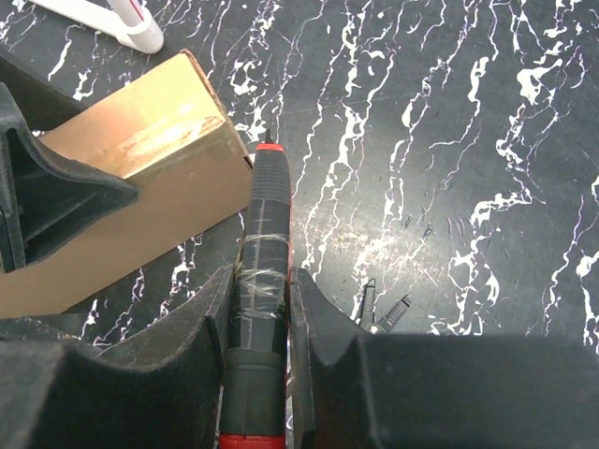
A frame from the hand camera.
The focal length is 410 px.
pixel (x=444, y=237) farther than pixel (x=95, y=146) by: 0.164 m
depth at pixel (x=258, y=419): 0.101 m
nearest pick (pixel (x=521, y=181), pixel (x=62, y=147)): pixel (x=62, y=147)
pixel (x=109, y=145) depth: 0.245 m
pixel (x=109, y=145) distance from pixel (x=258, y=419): 0.205 m
